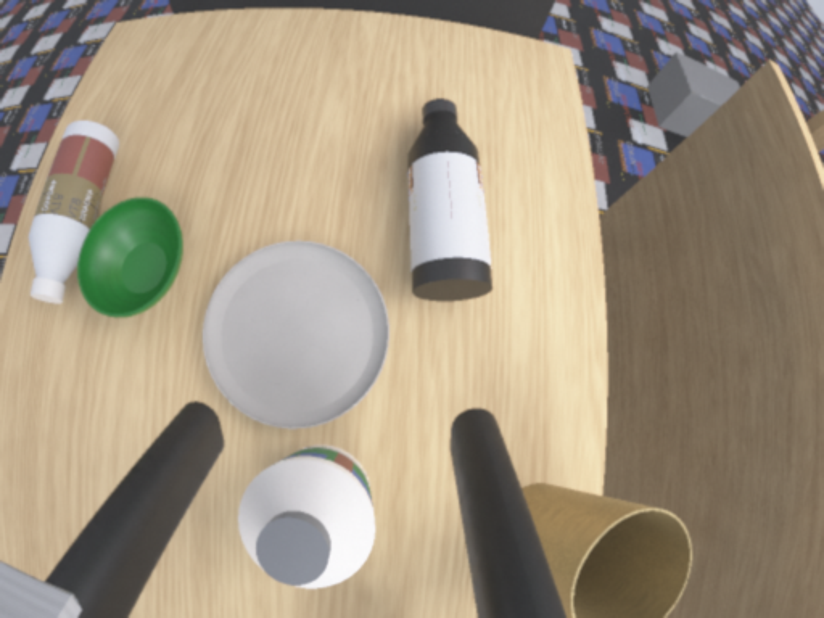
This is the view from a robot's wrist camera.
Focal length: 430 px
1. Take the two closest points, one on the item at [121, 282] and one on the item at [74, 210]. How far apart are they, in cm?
0.5 centimetres
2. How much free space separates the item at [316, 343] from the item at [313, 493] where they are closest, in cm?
1.3 centimetres
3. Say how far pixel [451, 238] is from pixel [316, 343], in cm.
12.1 centimetres
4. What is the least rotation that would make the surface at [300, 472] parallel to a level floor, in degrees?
53 degrees
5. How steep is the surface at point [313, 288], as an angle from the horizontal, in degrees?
0 degrees
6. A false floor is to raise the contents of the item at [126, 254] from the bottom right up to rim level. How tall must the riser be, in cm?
3.0 centimetres
